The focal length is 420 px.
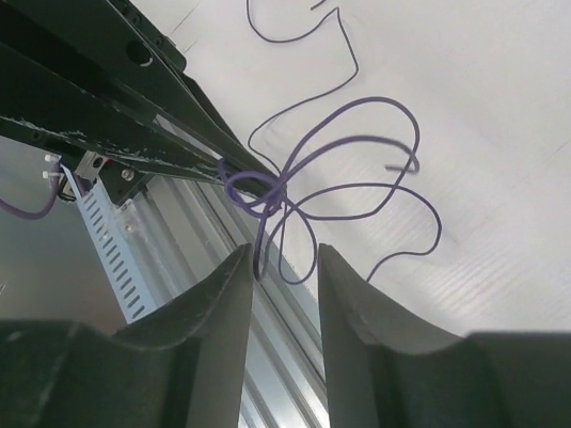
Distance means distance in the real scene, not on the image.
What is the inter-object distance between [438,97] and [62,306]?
0.42 m

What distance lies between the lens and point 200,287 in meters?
0.10

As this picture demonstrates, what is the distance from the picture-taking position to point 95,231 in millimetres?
449

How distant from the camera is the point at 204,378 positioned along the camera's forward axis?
2.46 inches

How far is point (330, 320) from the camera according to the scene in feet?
0.34

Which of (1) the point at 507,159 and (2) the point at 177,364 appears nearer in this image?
(2) the point at 177,364

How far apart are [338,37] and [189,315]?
344 millimetres

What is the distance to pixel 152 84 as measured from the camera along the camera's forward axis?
0.15 metres

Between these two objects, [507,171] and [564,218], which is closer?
[564,218]

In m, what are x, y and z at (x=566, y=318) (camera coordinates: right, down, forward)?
(0.167, 0.062, 0.246)

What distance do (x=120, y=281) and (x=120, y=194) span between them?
3.52 inches

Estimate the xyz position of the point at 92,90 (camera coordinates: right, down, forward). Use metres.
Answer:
(-0.066, -0.042, 0.141)

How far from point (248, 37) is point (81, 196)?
0.26 m

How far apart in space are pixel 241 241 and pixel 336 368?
278mm

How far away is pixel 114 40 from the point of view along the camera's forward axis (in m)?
0.14

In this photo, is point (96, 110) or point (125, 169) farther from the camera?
point (125, 169)

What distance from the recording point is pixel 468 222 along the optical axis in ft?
0.93

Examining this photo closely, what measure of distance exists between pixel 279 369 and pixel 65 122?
0.25 m

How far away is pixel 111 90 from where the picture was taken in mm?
145

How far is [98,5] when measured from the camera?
0.13 metres

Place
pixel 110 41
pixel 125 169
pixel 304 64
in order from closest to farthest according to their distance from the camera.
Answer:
pixel 110 41 < pixel 304 64 < pixel 125 169

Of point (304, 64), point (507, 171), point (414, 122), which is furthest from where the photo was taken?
point (304, 64)

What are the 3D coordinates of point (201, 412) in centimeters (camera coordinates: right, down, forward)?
(-1.3, 3.0, 6.3)
